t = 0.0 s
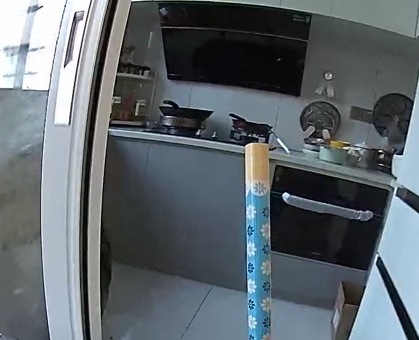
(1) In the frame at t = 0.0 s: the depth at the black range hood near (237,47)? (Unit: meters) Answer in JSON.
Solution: {"result_m": 2.16}
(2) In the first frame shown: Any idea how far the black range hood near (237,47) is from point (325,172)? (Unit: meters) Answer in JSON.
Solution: {"result_m": 0.98}
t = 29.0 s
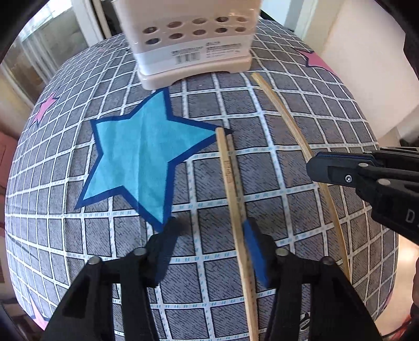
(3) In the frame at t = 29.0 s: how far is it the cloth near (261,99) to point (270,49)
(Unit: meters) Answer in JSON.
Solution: {"result_m": 0.17}
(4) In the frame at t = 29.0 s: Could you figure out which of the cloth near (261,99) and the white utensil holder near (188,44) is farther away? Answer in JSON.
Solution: {"result": "cloth"}
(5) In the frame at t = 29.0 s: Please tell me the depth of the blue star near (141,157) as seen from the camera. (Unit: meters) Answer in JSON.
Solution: {"result_m": 0.14}
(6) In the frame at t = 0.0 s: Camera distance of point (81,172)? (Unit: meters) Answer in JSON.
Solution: {"result_m": 0.45}
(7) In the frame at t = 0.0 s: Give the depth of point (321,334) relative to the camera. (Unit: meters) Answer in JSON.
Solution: {"result_m": 1.54}
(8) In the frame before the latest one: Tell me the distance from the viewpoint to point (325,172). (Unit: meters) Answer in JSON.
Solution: {"result_m": 1.73}
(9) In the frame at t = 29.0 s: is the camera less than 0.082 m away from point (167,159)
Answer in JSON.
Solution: {"result": false}
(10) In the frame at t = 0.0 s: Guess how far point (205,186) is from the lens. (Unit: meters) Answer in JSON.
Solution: {"result_m": 1.89}
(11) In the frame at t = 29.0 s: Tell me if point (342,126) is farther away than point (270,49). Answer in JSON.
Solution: {"result": false}
